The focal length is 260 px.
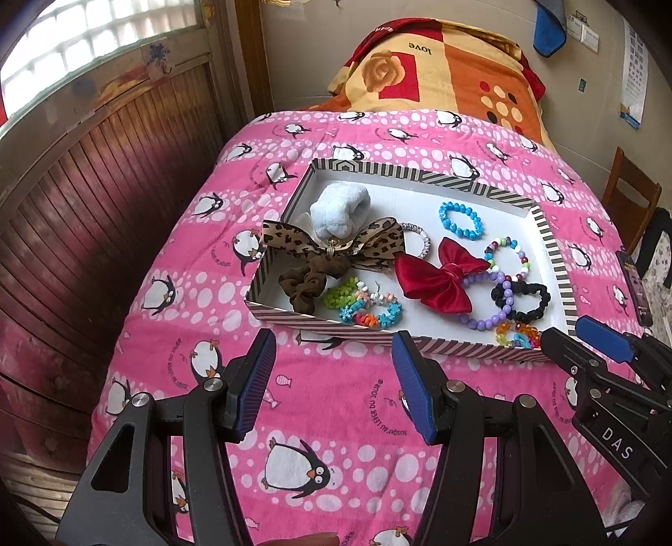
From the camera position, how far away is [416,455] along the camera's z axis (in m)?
0.162

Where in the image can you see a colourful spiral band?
(366, 308)

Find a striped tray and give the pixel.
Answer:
(557, 260)

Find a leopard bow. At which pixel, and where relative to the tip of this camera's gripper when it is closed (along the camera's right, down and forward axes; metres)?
(332, 243), offset (0.000, -0.067, 0.134)

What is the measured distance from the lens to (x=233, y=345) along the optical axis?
221mm

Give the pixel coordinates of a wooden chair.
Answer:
[623,213]

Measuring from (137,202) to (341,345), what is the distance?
0.425 metres

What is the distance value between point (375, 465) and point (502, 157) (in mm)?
516

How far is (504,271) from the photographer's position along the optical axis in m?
0.256

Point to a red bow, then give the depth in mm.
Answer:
(437,275), 233 mm

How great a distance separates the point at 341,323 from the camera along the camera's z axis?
193 millimetres

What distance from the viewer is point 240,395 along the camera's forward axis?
71 mm

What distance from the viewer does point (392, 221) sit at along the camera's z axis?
221 millimetres

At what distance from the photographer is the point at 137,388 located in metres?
0.189

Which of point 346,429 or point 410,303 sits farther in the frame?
point 410,303

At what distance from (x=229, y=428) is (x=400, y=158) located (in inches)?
16.21

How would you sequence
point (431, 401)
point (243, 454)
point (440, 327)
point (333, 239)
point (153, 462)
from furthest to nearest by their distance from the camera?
point (333, 239) > point (440, 327) > point (243, 454) > point (431, 401) > point (153, 462)

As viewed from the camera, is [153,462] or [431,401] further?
[431,401]

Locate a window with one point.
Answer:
(91,42)

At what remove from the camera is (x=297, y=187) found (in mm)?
290

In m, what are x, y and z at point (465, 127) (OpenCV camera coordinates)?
(0.258, -0.288, 0.394)

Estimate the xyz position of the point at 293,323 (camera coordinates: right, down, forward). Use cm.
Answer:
(-3.4, 4.1, 21.8)

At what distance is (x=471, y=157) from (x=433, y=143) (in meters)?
0.072
